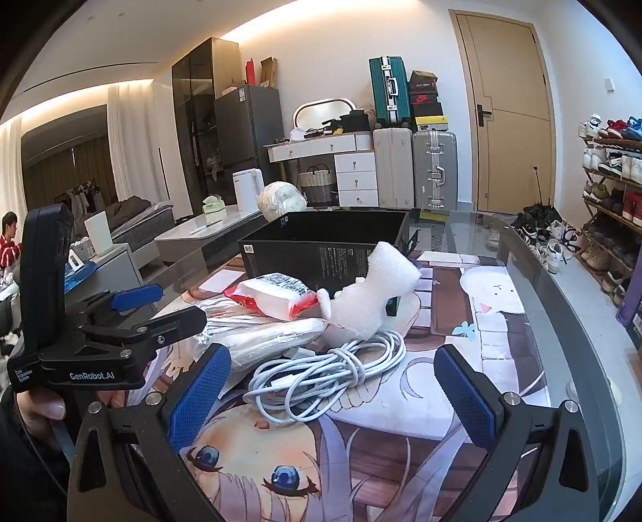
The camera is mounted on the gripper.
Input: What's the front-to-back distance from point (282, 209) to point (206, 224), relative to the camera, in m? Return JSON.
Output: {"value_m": 0.563}
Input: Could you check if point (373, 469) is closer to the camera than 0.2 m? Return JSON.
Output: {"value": true}
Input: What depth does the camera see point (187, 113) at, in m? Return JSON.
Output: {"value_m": 2.114}
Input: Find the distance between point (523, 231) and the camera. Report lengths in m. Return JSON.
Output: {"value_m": 1.348}
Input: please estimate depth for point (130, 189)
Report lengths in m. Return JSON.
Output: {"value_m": 2.477}
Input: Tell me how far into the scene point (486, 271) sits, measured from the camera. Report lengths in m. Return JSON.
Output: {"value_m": 0.291}
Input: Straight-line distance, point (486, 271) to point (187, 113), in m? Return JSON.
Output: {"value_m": 3.372}
